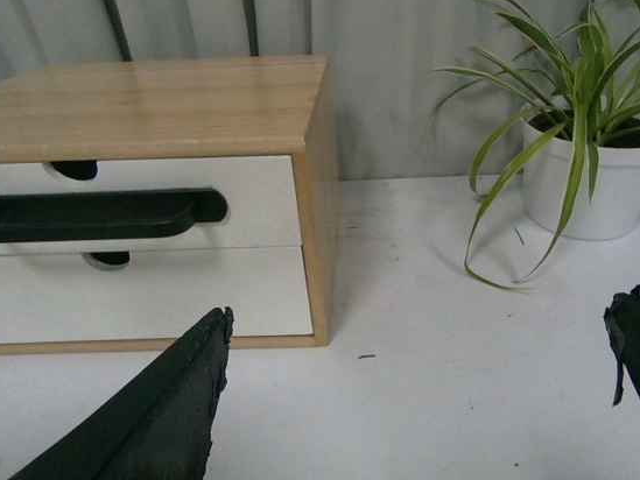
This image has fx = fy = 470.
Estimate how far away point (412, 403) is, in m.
0.388
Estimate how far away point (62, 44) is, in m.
0.585
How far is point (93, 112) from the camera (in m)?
0.394
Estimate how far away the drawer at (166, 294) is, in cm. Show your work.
Actual span ≈ 27.3 cm
Opposite edges: (0, 299), (306, 290)
Apparent span = √((306 - 0)² + (299 - 290)²) = 306 px
Distance = focal length · actual span / apparent span = 470 · 27.3 / 306 = 41.9 cm
